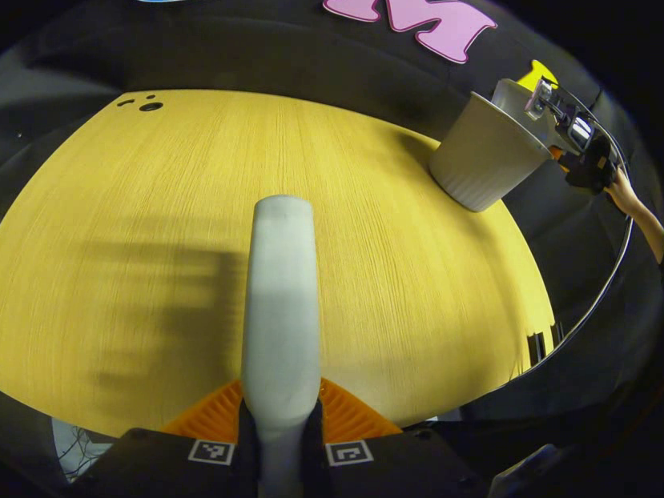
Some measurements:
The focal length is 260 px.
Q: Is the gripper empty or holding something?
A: Holding something
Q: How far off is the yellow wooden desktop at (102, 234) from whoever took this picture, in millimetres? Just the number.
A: 203
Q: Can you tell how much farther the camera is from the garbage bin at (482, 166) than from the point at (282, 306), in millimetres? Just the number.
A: 293
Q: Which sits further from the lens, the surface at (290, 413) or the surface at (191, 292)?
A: surface at (191, 292)
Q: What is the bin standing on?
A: The bin is on the yellow wood-grain tabletop, near its right edge.
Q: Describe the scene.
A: A gripper with orange fingers holds a smooth pale grey object above a yellow wood-grain tabletop. A light-coloured bin stands near the table's right edge, with another device and part of an arm beside it. Dark material surrounds the table, with part of a pink letter on it at the top.
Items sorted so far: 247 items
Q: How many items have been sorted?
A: 247 items
